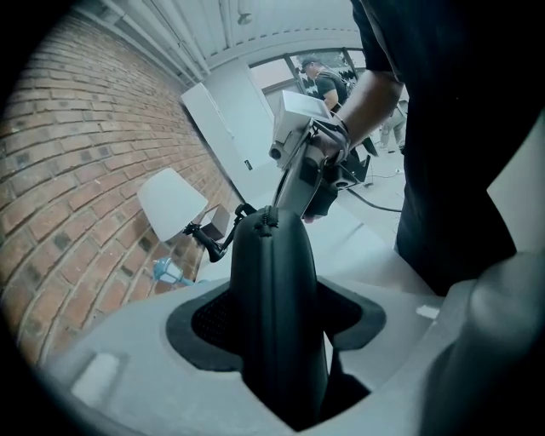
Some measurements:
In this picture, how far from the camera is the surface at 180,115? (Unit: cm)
92.3 centimeters

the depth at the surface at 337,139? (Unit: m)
0.129 meters

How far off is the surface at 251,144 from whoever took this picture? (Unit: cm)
225.2 centimeters

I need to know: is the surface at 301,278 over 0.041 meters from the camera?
yes

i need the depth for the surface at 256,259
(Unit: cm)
8.1 centimeters

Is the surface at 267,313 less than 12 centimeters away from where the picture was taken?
yes

